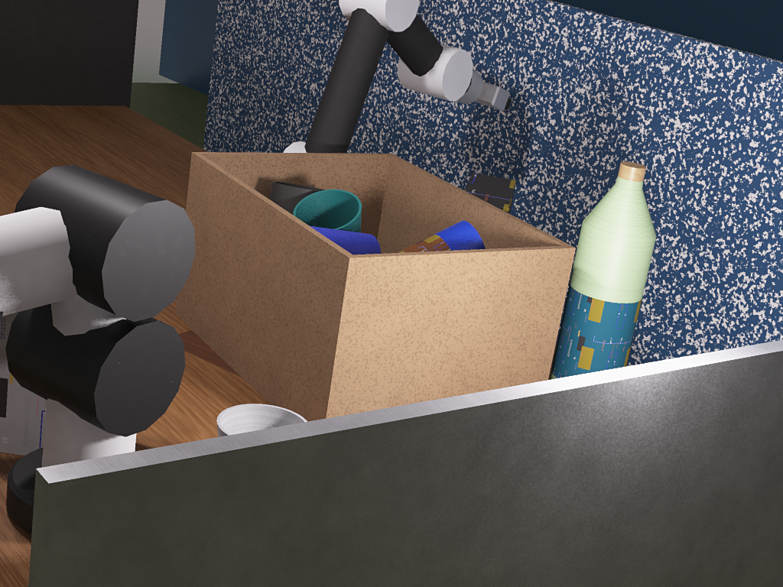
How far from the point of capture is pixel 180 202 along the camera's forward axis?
84.19 inches

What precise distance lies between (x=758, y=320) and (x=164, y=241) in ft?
3.257

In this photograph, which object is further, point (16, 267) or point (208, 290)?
point (208, 290)

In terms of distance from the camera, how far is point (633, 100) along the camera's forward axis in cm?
189.4

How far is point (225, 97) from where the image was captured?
2.855 metres

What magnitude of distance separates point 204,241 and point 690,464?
67.9 centimetres

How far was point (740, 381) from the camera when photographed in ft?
3.852

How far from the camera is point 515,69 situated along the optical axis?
2.092 meters

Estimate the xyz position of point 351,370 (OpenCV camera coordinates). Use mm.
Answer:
(-42, 81, 1319)

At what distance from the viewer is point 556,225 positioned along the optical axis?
2.046m

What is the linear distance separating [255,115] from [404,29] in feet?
3.397

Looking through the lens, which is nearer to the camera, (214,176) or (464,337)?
(464,337)

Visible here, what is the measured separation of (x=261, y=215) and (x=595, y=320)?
0.410m

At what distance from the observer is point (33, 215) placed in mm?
1027

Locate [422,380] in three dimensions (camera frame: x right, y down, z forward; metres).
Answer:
(0.034, 0.095, 1.377)

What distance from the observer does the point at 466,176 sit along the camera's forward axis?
221.4 centimetres

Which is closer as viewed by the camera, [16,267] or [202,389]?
[16,267]
